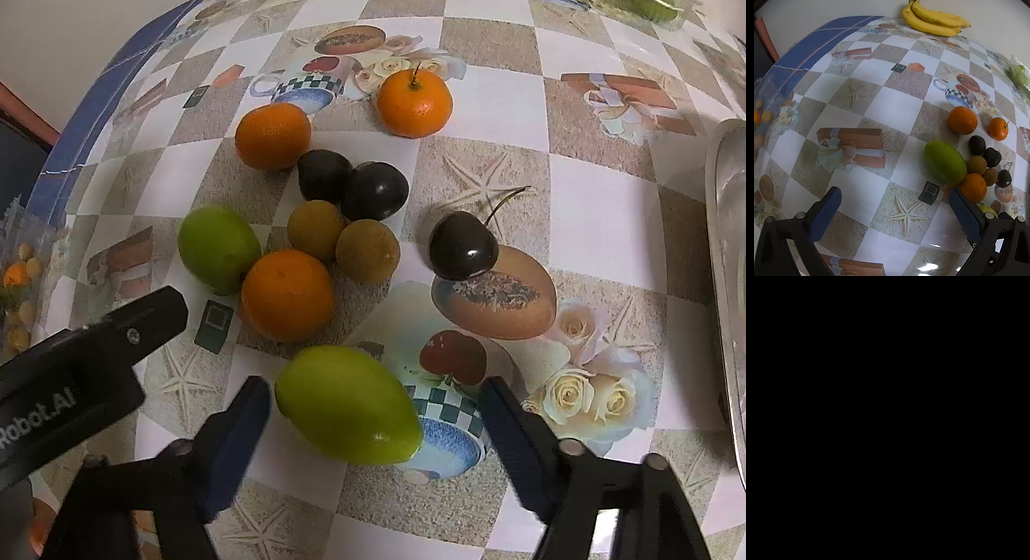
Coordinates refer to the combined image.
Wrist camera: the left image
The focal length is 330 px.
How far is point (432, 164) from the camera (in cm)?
14.9
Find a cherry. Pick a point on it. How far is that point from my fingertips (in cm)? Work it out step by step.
Where the fingertips would meet: at (374, 385), depth ≈ 12.9 cm
Cherry: at (463, 246), depth ≈ 11.7 cm
Forward = object depth − fingertip depth = 11.7 − 12.9 = -1.2 cm
Right of the fingertips ≈ 3.3 cm
Down from the fingertips ≈ -5.4 cm
Straight-line distance = √(forward² + right² + down²) = √((-1.2)² + 3.3² + (-5.4)²) = 6.4 cm
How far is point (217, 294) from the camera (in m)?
0.156
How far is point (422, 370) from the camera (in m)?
0.127
